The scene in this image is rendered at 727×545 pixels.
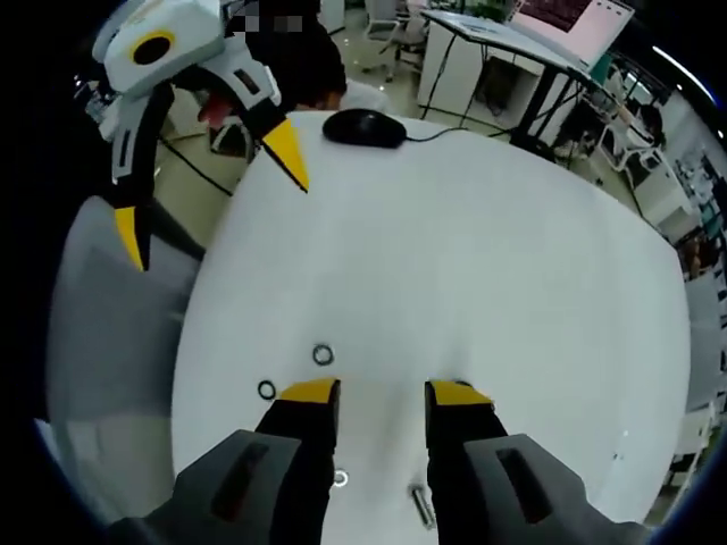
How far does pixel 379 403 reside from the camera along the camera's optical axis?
0.577ft

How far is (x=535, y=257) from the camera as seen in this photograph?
0.226 metres

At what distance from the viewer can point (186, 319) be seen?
0.642 feet

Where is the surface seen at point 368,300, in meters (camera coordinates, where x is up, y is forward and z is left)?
(-0.019, 0.207, 0.003)

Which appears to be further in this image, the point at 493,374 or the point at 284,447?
the point at 493,374

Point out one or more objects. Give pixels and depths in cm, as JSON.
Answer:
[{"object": "black mouse", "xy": [364, 127], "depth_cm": 25.6}]

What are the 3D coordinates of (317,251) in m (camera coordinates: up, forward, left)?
(0.025, 0.222, 0.051)

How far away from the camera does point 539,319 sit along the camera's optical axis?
20.1 cm

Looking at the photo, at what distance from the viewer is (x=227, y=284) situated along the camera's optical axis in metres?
0.210

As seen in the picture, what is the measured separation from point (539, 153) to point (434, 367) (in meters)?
1.636

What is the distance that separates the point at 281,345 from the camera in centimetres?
19.1

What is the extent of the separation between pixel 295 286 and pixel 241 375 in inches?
3.82

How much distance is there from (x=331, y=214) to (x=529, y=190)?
0.859ft

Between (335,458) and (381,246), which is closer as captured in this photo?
(335,458)

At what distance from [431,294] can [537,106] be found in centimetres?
63.1

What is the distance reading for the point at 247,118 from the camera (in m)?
0.108

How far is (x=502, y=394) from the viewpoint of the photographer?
0.579 feet

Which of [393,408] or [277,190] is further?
[277,190]
